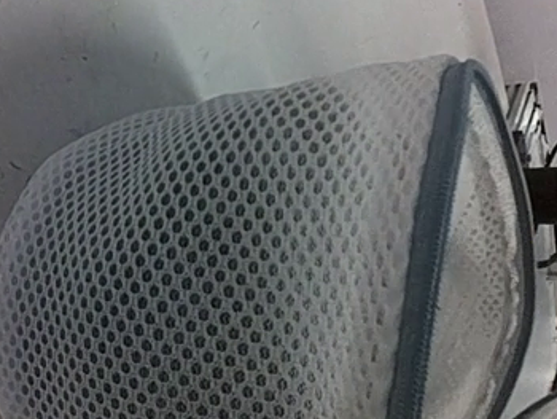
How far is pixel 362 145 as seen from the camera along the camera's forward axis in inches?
3.87

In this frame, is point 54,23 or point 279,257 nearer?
point 279,257

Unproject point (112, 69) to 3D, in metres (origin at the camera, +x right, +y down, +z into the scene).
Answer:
(-0.066, -0.056, 0.205)

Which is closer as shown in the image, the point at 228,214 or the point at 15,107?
the point at 228,214

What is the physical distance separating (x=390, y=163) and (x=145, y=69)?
151mm

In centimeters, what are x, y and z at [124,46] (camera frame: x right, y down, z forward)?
(-6.2, -6.6, 20.9)

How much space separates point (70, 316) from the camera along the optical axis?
10.6 centimetres

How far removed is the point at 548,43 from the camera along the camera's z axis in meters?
0.62

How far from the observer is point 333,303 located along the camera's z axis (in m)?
0.09

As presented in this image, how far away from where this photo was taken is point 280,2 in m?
0.29

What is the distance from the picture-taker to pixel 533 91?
667 mm

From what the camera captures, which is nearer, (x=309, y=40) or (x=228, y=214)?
(x=228, y=214)

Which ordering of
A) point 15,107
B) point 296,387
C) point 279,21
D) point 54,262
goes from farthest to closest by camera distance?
point 279,21, point 15,107, point 54,262, point 296,387

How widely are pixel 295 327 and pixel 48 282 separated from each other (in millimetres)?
57

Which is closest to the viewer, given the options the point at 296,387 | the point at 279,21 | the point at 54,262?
the point at 296,387

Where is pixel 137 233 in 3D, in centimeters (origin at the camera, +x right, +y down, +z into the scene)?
(-2.8, 0.5, 10.5)

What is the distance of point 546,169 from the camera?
527 mm

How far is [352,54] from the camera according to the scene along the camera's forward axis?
0.35 m

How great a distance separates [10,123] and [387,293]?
144mm

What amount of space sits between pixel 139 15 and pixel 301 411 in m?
0.18

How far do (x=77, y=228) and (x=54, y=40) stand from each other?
10.5 centimetres

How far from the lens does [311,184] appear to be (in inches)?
3.81

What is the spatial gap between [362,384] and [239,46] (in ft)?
0.68
